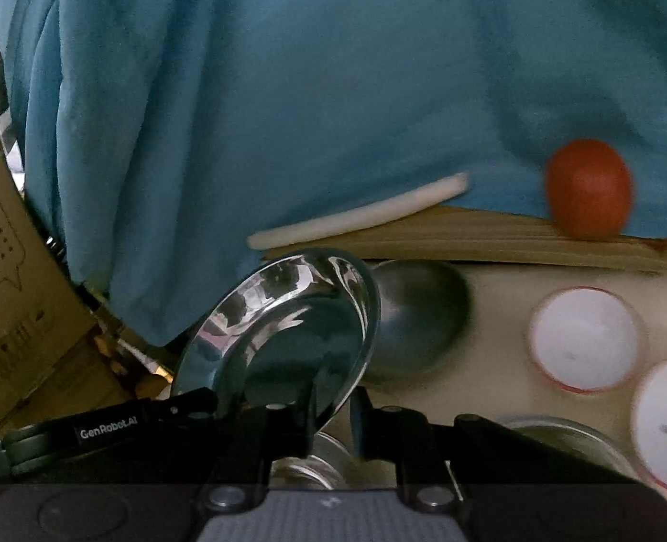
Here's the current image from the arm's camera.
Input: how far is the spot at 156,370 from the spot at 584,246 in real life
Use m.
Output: 0.444 m
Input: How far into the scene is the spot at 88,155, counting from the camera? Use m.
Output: 0.174 m
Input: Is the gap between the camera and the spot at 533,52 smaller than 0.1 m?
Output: no
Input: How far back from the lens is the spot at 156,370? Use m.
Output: 0.374 m
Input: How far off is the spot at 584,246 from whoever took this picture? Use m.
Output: 0.212 m
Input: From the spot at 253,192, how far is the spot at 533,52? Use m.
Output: 0.291 m
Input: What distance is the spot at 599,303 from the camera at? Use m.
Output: 0.207 m
